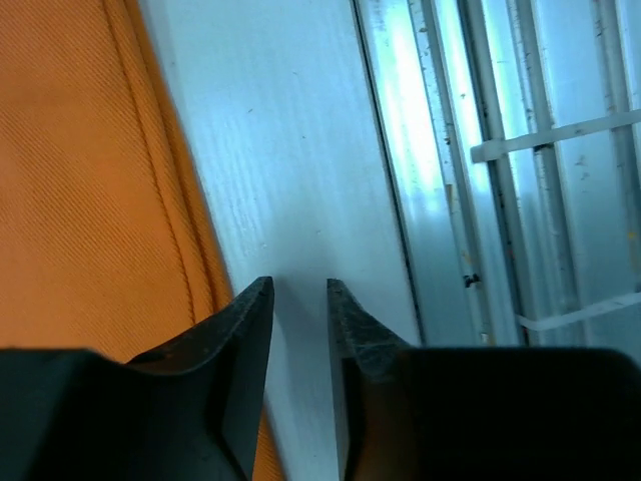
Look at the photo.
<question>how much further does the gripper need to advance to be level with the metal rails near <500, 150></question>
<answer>The axial distance from the jaws to the metal rails near <500, 150> is 4.0 cm.</answer>
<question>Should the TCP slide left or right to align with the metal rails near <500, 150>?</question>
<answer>Relative to my fingers, the metal rails near <500, 150> is on my right.</answer>
